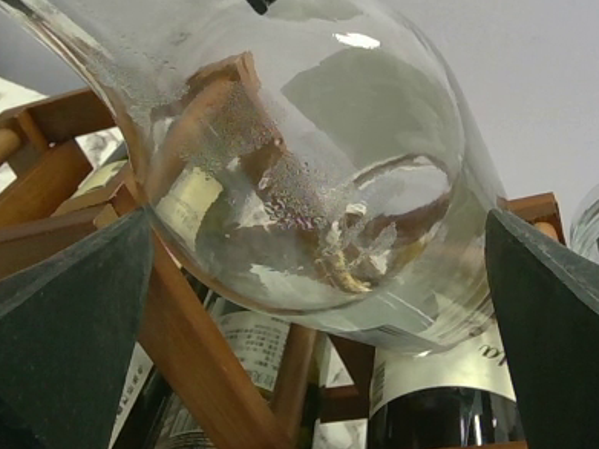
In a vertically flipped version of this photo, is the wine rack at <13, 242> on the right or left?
Left.
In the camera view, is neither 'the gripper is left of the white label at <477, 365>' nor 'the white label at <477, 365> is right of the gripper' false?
Yes.
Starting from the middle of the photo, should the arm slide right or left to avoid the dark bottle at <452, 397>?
Left.
